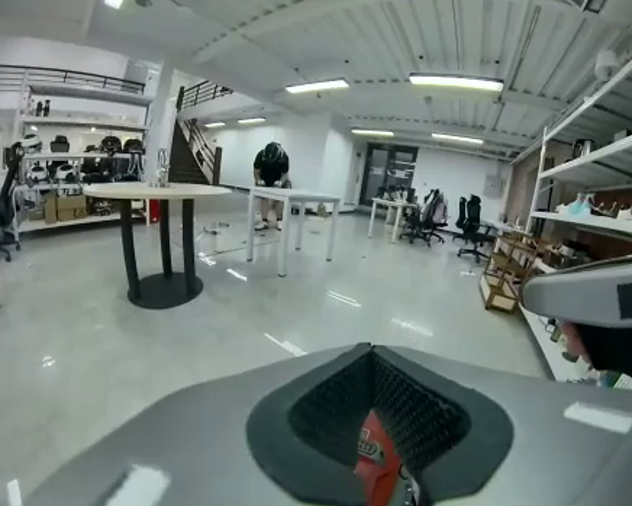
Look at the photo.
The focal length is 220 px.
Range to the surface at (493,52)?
The depth is 141 centimeters.
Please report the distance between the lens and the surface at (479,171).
393 centimeters from the camera.
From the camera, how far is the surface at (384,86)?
Around 307 centimeters.
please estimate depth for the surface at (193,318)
Estimated at 133 centimeters.
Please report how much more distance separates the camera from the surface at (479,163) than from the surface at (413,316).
Roughly 232 centimeters.
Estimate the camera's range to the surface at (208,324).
It's about 130 centimeters away.
